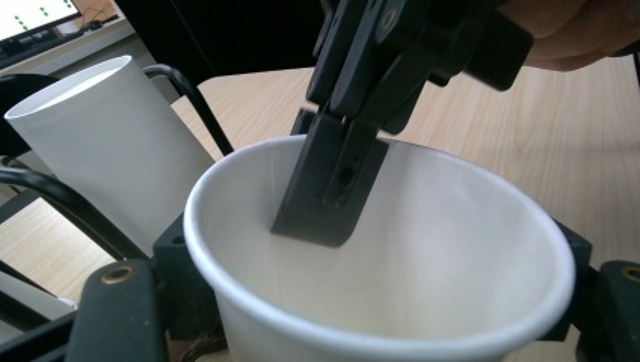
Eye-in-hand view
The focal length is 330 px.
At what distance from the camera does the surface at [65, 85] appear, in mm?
154

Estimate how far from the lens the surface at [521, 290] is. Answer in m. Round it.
0.07

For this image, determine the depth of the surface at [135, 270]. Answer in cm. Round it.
7

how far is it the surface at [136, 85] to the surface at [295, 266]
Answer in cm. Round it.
10

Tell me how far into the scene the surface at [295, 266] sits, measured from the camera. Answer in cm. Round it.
10

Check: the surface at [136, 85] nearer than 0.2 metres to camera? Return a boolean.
true

